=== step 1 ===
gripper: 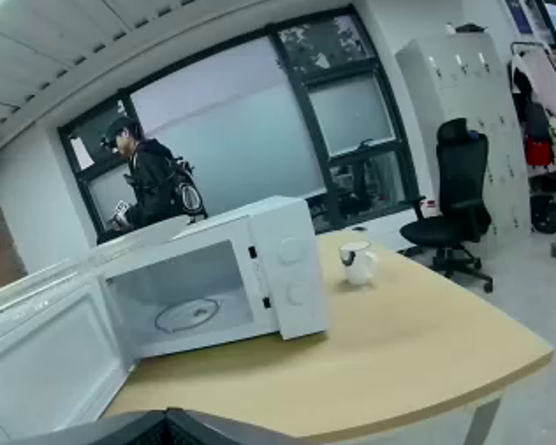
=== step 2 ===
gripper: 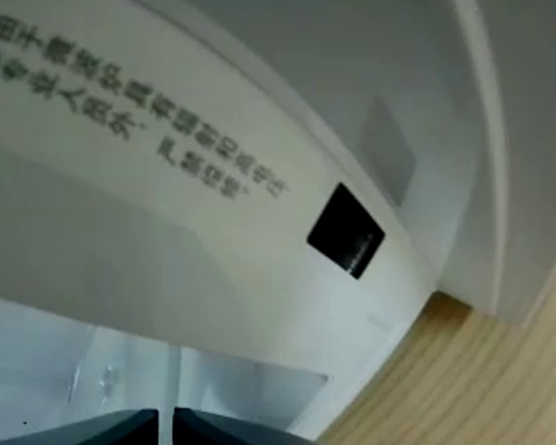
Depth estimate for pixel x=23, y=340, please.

about 0.176 meters

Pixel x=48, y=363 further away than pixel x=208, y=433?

yes

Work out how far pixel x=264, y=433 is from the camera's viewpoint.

about 0.075 meters

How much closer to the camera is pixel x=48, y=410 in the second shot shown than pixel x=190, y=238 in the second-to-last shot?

0.281 meters

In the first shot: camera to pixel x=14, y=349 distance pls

about 0.209 meters

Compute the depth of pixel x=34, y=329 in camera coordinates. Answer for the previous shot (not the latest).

about 0.252 meters

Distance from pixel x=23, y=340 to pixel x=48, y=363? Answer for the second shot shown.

about 0.045 meters

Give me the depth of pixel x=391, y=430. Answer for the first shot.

about 0.276 meters

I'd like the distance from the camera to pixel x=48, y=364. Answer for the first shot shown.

about 0.252 meters

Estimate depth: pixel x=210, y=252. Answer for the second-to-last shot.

about 0.703 meters

